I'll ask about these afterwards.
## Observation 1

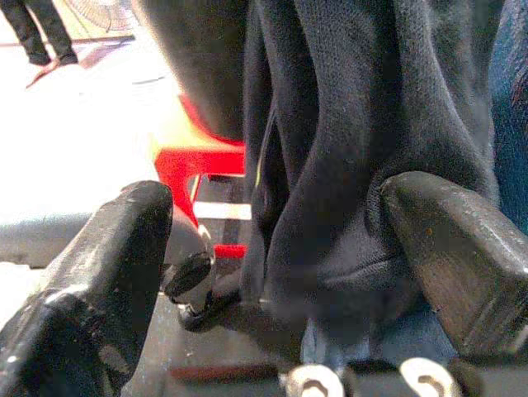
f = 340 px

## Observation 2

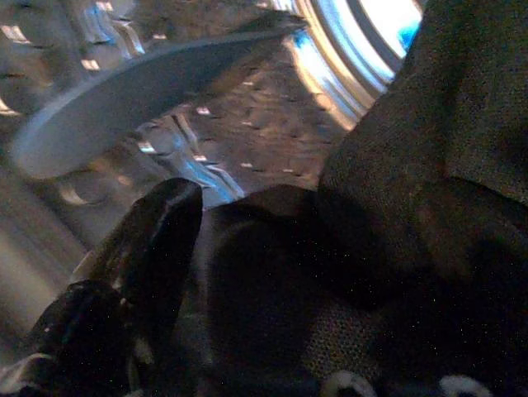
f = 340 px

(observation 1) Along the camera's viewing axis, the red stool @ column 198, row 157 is 50.2 centimeters out.
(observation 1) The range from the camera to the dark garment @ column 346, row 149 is 9.7 centimeters.
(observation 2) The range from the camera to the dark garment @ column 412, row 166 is 10.0 centimeters.
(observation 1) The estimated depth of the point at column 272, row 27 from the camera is 9.0 centimeters.
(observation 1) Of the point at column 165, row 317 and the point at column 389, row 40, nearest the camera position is the point at column 389, row 40.
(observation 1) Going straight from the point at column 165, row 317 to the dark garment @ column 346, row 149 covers 78.9 centimeters.
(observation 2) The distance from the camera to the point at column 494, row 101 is 9.2 centimeters.
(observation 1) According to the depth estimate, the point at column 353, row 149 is 9.8 centimeters from the camera.
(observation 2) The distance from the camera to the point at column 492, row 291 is 7.1 centimeters.
